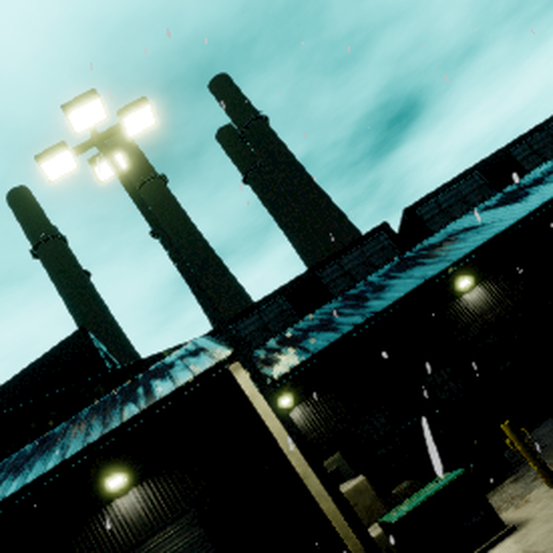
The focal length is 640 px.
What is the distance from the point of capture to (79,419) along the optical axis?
18135mm

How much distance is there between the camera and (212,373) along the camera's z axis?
14.0 metres

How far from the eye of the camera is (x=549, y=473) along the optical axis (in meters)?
10.2

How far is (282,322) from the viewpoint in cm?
3044

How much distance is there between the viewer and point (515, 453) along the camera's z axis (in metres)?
17.5

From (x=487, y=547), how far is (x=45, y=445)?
40.1ft

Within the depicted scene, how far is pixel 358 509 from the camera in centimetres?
1387

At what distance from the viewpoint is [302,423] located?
2561cm

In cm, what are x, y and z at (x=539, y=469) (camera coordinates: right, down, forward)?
(415, 309, 1029)

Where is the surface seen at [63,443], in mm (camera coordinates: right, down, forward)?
(-5326, 4186, 15585)

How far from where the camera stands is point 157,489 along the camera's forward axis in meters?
18.9

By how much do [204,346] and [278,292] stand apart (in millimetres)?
13293

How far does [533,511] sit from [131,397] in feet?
33.6

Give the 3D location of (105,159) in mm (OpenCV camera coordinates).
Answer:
(-3318, -2206, 12334)

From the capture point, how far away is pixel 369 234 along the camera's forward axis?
105 feet
